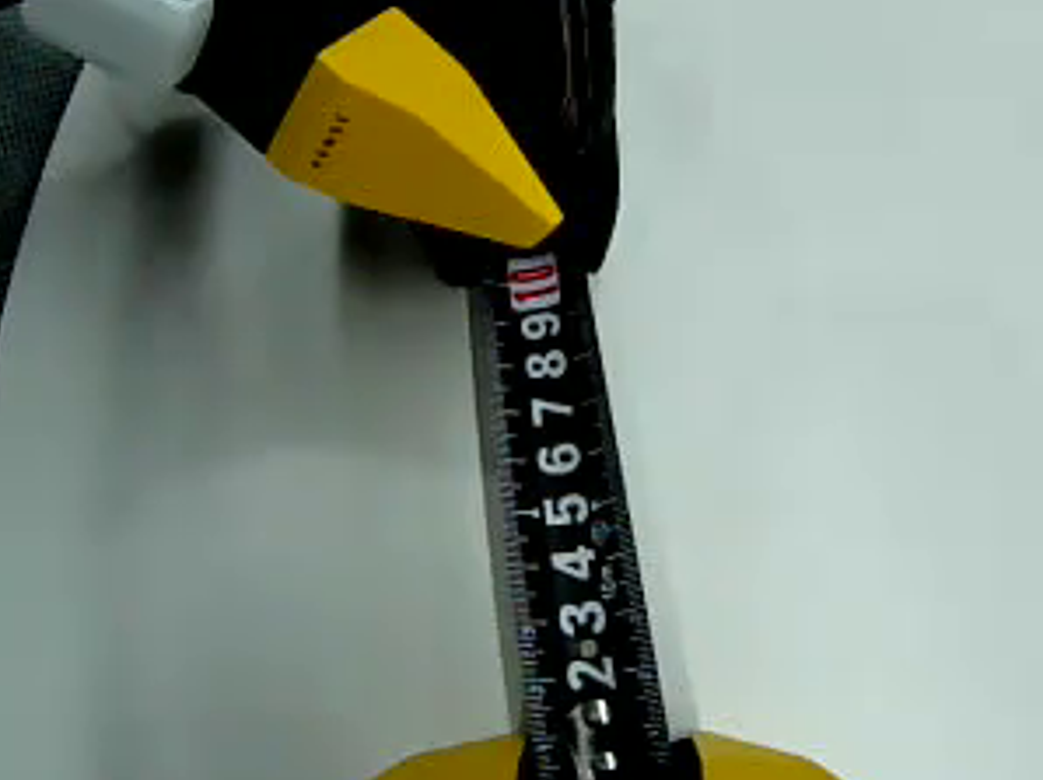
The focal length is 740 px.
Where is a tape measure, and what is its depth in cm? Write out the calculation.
Position in the image: (568, 564)
Edges: (493, 541), (628, 518)
Apparent span = sqrt((628 - 493)^2 + (541 - 518)^2) = 137 px
True span ≈ 2.3 cm
Depth = focal length * true span / apparent span = 740 * 2.3 / 137 = 12.4 cm
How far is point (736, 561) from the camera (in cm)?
13.9
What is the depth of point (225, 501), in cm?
15.0
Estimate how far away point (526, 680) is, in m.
0.110
